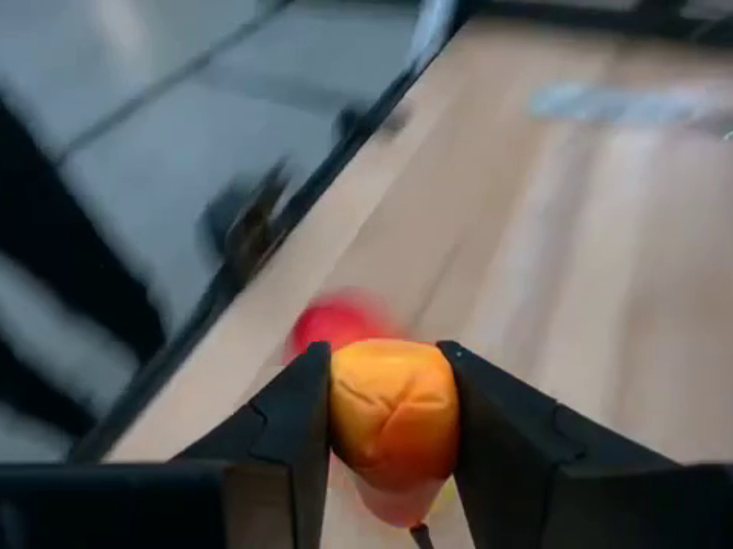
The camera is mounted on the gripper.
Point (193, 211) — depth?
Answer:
about 1.613 metres
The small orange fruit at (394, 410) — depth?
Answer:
about 0.083 metres
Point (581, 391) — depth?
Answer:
about 0.267 metres
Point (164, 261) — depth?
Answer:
about 1.458 metres
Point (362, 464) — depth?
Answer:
about 0.085 metres
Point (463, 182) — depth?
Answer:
about 0.383 metres
